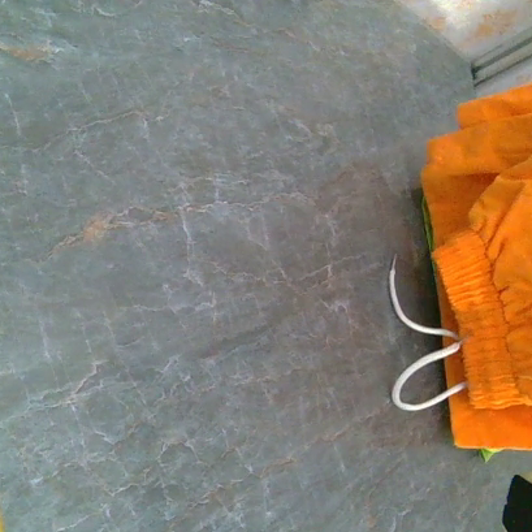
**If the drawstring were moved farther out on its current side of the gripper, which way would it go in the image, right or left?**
Right

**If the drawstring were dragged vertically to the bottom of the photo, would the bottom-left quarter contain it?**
No

